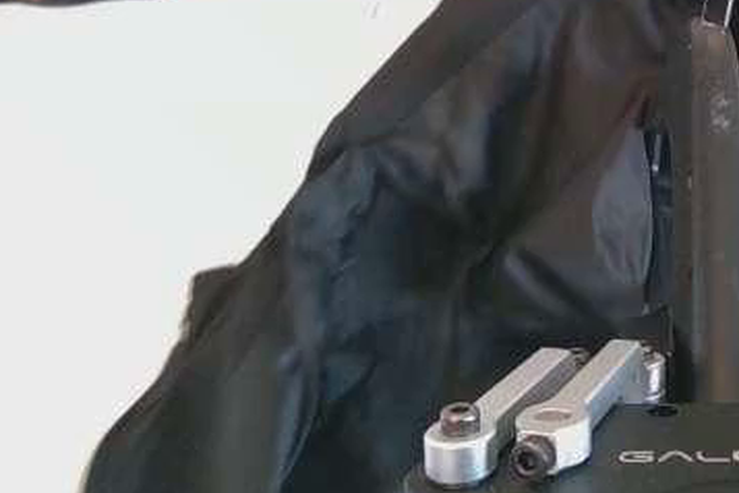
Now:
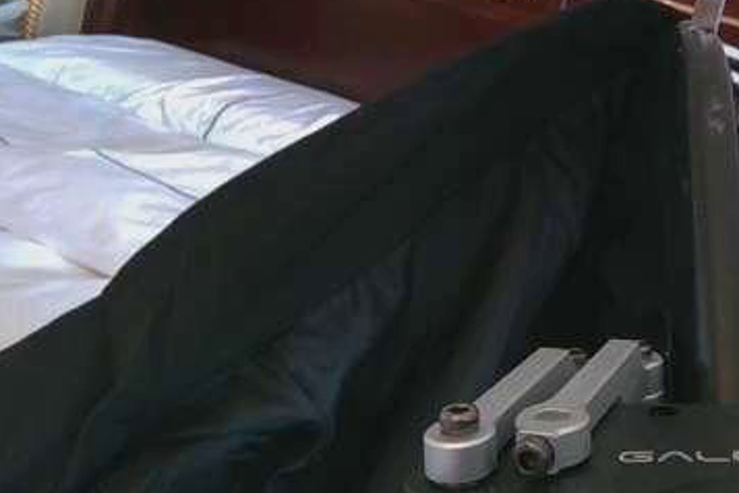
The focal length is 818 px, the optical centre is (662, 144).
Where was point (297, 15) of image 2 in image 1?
out of view
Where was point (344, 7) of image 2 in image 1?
out of view
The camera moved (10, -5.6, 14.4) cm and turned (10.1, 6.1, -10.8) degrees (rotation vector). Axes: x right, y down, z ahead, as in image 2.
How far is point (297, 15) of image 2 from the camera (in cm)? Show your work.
In image 1: out of view, so can't triangulate
Estimated depth ≈ 201.3 cm
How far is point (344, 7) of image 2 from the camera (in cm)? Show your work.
In image 1: out of view, so can't triangulate
Estimated depth ≈ 198.9 cm
